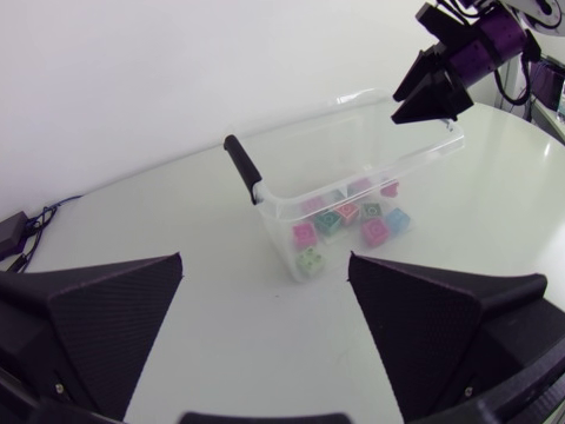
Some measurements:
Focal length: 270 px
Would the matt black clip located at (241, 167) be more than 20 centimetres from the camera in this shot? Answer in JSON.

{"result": true}

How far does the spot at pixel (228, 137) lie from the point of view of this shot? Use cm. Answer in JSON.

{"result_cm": 31.0}

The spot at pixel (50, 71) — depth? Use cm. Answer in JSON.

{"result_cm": 36.1}

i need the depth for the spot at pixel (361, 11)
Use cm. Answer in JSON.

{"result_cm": 55.6}

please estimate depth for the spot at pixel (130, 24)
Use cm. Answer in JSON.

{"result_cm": 39.1}

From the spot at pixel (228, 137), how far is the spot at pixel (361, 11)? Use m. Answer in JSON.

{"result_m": 0.593}

